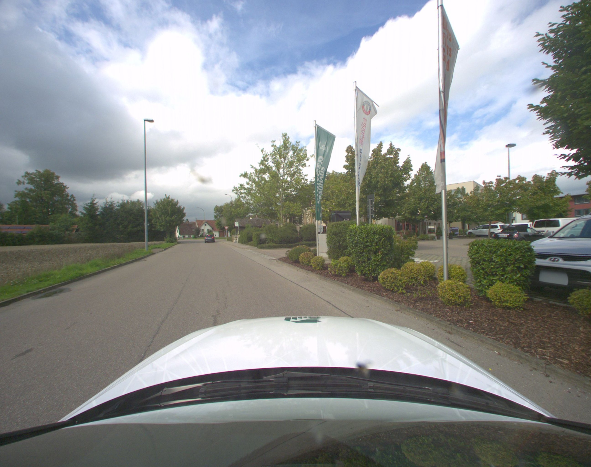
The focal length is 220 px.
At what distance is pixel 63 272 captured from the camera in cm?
894

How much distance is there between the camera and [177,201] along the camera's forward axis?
46.3 metres

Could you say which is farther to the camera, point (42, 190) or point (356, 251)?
point (42, 190)

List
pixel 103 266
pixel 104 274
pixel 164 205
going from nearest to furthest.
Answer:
pixel 104 274 → pixel 103 266 → pixel 164 205

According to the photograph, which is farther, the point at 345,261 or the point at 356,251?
the point at 345,261

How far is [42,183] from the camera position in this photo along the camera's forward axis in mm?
66897

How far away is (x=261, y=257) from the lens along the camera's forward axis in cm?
1417

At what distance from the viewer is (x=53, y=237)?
37.4 meters

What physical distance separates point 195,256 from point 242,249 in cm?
612

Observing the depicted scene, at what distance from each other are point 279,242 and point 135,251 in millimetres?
12518

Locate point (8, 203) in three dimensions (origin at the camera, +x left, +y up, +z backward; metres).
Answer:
(80.93, 7.73, -61.52)

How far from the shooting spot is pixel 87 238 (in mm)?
39630

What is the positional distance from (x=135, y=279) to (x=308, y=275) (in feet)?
21.3

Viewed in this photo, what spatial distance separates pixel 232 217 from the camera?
45.9 m

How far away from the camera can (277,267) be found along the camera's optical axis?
9.92 meters

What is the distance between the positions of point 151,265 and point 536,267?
51.4ft

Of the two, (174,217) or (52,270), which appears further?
(174,217)

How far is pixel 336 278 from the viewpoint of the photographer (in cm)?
686

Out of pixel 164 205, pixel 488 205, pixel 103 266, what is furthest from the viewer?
pixel 164 205

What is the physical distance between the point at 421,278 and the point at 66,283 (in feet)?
37.5

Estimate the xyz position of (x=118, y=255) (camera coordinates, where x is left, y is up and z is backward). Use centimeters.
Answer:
(1213, -151, -1482)

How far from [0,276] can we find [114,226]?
140 ft

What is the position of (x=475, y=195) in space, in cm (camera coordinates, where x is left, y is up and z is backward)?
(-1397, 283, -1751)
